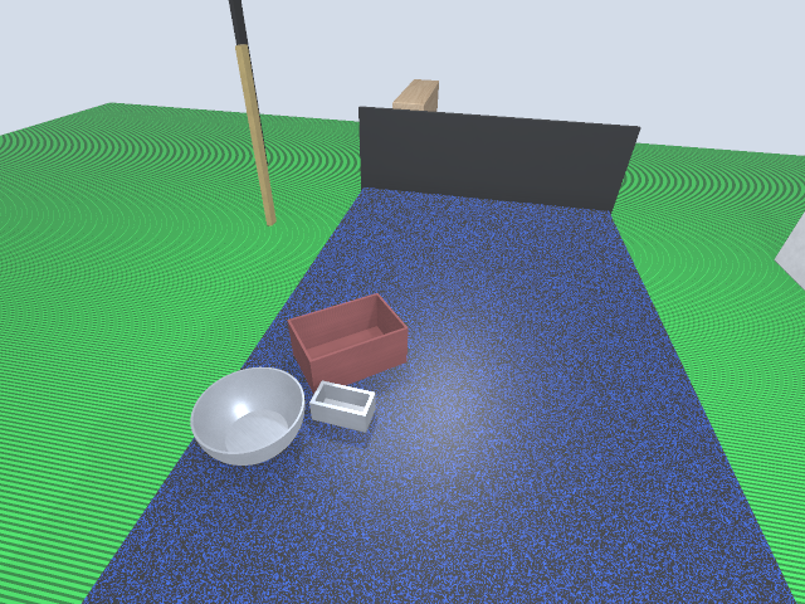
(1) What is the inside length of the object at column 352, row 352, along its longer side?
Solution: 195 mm
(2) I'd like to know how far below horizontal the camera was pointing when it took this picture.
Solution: 37°
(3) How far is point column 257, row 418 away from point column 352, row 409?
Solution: 174 mm
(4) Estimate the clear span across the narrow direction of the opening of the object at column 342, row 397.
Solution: 41 mm
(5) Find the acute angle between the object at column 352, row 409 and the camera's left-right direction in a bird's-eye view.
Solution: 15°
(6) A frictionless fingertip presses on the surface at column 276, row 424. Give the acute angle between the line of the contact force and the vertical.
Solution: 0°
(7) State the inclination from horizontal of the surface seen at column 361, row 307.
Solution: 90°
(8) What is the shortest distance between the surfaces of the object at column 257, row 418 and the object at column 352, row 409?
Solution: 11 mm
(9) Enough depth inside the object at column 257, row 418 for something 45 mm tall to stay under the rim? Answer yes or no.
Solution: yes
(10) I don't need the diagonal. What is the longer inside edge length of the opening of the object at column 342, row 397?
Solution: 91 mm
